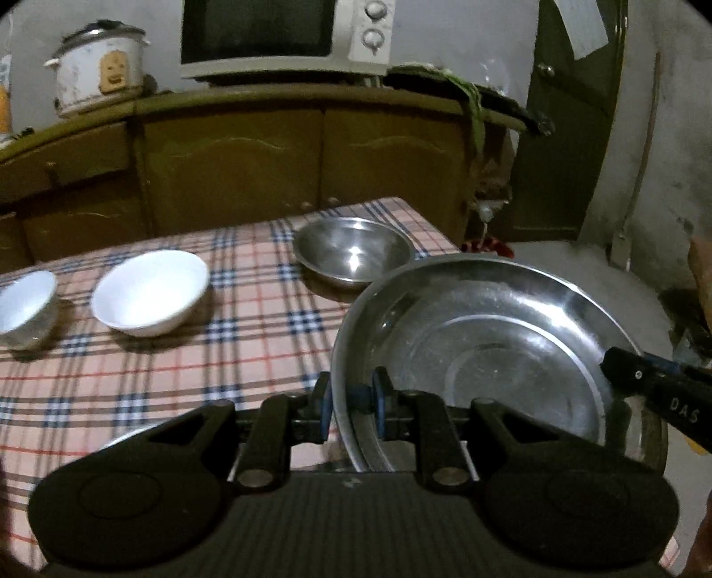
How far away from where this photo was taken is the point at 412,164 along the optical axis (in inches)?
27.67

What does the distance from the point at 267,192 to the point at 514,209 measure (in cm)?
136.8

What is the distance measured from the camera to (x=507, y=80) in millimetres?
885

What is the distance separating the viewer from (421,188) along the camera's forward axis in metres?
0.747

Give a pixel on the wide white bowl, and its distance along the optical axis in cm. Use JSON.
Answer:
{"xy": [150, 291], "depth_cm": 37.3}

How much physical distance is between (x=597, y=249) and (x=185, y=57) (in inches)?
96.33

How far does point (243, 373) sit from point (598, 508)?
326mm

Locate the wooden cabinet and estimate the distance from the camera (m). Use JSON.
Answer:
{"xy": [276, 165], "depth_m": 0.627}

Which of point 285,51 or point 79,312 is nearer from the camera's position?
point 79,312

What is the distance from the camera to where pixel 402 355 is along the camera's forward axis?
0.654 feet

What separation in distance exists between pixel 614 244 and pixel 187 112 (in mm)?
2363

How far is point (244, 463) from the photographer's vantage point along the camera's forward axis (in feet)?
0.211

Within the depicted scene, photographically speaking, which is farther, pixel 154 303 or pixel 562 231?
pixel 562 231

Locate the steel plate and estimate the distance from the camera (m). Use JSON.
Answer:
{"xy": [489, 338], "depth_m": 0.218}

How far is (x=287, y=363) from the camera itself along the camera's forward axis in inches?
13.39

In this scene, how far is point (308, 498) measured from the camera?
5.4 cm

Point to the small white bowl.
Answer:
(24, 307)

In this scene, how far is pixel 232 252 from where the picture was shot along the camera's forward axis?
48.6 cm

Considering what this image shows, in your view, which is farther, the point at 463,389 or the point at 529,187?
the point at 529,187

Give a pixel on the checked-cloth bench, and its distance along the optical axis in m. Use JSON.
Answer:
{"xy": [178, 378], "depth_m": 0.303}

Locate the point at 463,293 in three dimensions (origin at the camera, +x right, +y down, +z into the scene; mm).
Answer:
(78, -7, 230)

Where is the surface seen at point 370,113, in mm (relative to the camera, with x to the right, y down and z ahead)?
(30, -395, 609)

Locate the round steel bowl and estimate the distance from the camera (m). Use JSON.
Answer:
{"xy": [353, 251], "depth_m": 0.504}
